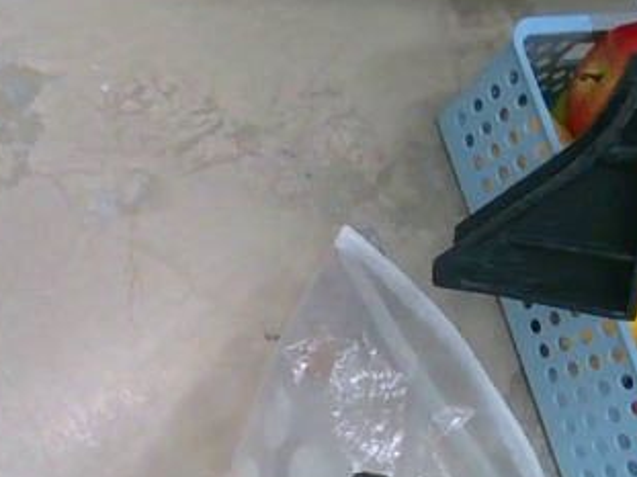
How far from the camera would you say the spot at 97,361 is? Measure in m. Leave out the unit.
0.42
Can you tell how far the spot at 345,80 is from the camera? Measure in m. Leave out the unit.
0.58
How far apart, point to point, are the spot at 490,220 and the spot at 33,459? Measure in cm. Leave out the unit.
23
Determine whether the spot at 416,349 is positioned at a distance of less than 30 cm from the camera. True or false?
false
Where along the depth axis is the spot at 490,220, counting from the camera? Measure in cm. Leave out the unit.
39
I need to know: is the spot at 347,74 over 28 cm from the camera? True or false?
true
